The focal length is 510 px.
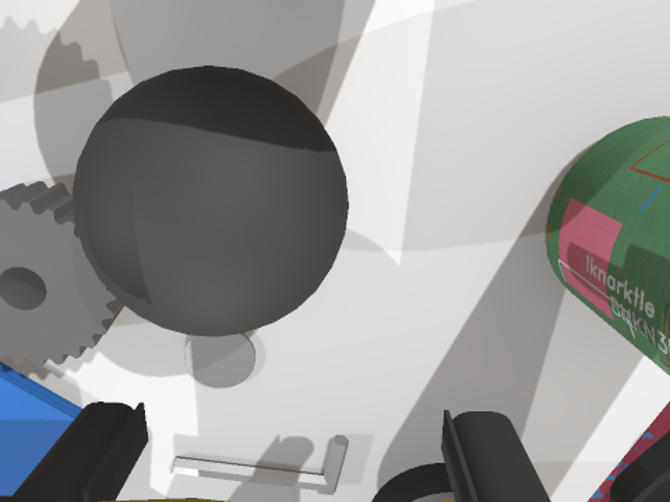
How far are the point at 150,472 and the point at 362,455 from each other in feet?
0.277

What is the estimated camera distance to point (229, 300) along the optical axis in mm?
106

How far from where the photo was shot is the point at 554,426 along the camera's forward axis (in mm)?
206

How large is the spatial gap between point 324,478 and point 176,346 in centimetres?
8.0

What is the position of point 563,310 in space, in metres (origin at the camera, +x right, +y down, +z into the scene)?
(0.082, 0.021, 0.187)

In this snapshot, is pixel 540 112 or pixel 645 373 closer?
pixel 540 112

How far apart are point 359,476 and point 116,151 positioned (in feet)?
0.538

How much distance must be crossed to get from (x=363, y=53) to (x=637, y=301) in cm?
9.9

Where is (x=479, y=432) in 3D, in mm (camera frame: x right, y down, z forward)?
(26, 33, 95)

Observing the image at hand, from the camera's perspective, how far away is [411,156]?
0.163m

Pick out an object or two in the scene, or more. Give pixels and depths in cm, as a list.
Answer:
- hex key (270, 473): 19.9 cm
- gear (18, 293): 15.2 cm
- coin (219, 359): 18.1 cm
- ball (210, 201): 9.6 cm

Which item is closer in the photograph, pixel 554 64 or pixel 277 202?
pixel 277 202

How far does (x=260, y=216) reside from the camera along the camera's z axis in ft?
0.328

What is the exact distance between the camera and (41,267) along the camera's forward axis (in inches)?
5.61

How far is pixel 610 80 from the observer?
159 millimetres

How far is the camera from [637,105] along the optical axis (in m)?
0.163

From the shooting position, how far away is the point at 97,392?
185 mm
